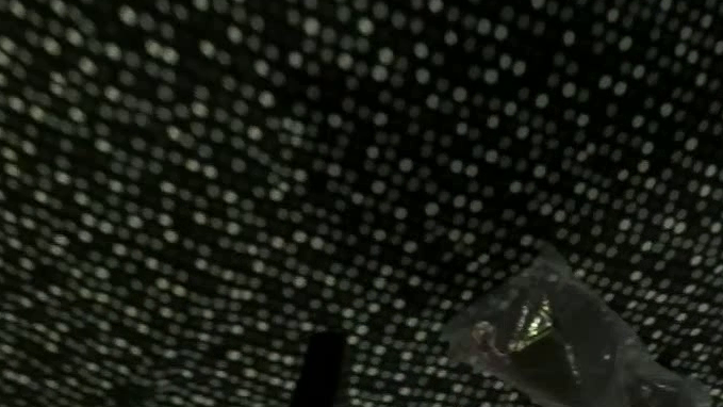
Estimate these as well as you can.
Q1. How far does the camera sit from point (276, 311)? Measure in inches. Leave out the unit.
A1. 11.8

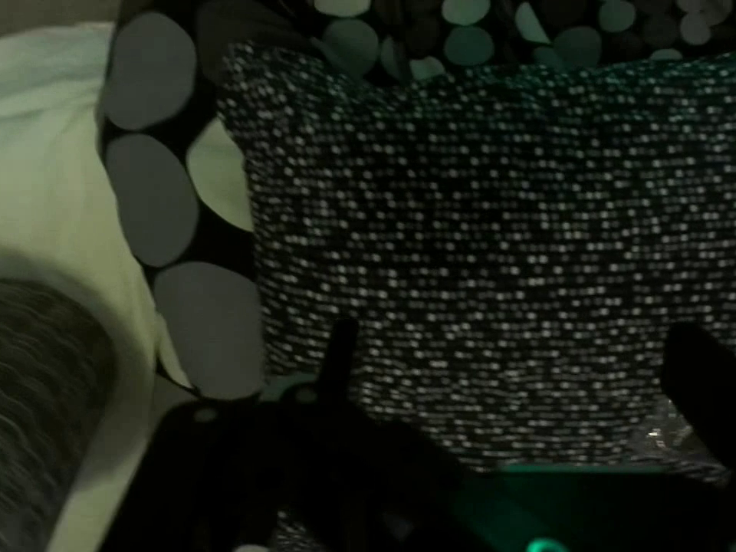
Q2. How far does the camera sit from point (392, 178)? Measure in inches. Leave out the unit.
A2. 13.7

